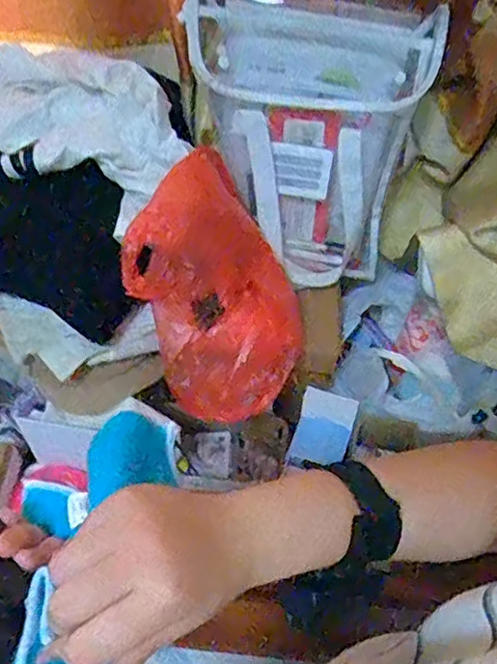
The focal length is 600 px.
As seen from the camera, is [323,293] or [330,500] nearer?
[330,500]

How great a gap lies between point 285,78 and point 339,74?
6.1 cm

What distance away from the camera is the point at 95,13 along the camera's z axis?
76.8 centimetres

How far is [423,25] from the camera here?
650 millimetres

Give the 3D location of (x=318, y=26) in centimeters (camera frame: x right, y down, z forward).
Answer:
(8.0, -33.7, 70.4)

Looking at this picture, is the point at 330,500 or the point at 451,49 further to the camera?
the point at 451,49

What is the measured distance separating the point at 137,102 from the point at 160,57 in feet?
0.490

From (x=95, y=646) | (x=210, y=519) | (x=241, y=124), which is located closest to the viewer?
(x=95, y=646)

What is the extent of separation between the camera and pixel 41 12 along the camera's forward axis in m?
0.783

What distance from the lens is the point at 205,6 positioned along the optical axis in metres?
0.664

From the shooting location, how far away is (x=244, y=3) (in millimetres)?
683

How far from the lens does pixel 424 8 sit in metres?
0.648

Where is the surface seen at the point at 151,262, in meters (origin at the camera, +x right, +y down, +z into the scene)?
(-0.100, -0.070, 0.645)

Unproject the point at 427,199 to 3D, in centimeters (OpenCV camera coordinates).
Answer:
(24.1, -17.5, 81.8)

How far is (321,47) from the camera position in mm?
705

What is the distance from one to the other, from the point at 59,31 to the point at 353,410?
0.597 meters

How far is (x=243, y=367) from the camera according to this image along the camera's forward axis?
700mm

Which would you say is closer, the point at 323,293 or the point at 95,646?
the point at 95,646

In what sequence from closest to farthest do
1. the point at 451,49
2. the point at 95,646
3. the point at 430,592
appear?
the point at 95,646 < the point at 430,592 < the point at 451,49

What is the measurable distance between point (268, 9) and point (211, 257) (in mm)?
277

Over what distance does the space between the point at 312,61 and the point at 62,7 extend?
31.3 cm

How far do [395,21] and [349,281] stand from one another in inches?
12.22

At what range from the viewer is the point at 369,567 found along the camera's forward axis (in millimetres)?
373
